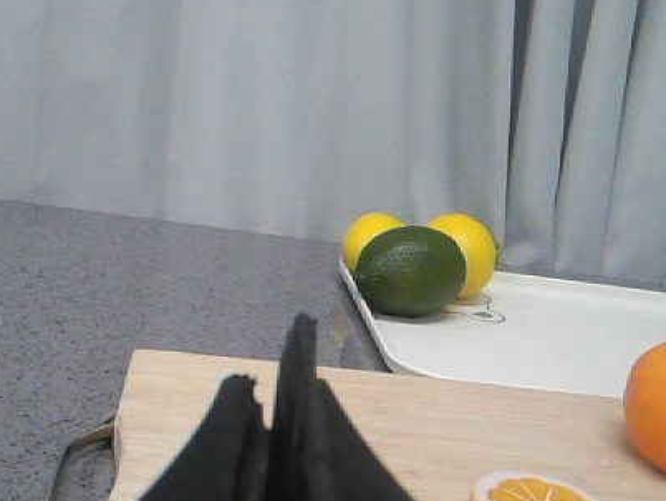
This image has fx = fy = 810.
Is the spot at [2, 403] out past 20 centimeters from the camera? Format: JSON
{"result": true}
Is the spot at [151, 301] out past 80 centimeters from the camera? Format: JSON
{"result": false}
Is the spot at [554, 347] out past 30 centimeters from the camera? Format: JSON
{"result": true}
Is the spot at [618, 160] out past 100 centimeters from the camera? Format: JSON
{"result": false}
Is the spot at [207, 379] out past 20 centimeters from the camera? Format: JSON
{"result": true}
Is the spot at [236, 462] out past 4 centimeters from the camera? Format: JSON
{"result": true}
